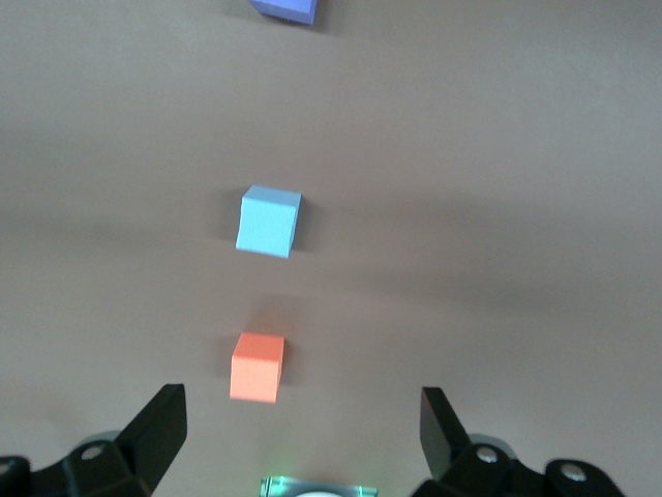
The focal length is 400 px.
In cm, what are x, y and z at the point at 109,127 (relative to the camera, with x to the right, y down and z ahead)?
(-26.0, -14.1, 45.9)

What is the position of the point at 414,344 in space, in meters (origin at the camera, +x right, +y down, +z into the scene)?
(0.114, 0.133, 0.564)

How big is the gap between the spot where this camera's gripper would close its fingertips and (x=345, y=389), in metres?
0.453

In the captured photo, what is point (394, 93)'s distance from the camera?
449 mm

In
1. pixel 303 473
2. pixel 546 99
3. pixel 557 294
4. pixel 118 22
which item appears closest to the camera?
pixel 118 22

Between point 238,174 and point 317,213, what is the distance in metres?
0.106

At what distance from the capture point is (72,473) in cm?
9.9

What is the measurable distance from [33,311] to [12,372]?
0.115 metres

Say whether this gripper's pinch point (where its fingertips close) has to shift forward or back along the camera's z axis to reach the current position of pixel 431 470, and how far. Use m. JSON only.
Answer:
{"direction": "back", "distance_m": 0.027}

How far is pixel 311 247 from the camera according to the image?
0.513m

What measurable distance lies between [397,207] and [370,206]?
1.31 inches

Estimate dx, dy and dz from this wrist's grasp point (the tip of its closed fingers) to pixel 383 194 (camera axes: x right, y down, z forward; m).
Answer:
(0.071, -0.128, 0.325)

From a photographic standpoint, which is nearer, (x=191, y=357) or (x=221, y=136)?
(x=221, y=136)

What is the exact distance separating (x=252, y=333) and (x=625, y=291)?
0.511 meters

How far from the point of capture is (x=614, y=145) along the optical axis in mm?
469

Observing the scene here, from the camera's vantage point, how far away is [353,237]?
50.8cm

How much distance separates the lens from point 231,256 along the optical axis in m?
0.517

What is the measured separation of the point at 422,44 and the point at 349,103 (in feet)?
0.326

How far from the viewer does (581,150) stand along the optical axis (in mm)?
471

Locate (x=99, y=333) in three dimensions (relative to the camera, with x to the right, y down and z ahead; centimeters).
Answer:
(-32.8, 11.7, 55.6)

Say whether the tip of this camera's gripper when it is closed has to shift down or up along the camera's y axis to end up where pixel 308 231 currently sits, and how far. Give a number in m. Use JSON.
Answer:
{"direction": "up", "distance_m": 0.083}

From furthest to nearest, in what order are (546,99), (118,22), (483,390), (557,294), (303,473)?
(303,473) > (483,390) > (557,294) > (546,99) > (118,22)

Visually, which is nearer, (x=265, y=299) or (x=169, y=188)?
(x=169, y=188)

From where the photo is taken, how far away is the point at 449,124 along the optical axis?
1.511 ft

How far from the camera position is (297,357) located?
0.571m

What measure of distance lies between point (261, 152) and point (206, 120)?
0.233 feet

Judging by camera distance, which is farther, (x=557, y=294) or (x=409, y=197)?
(x=557, y=294)
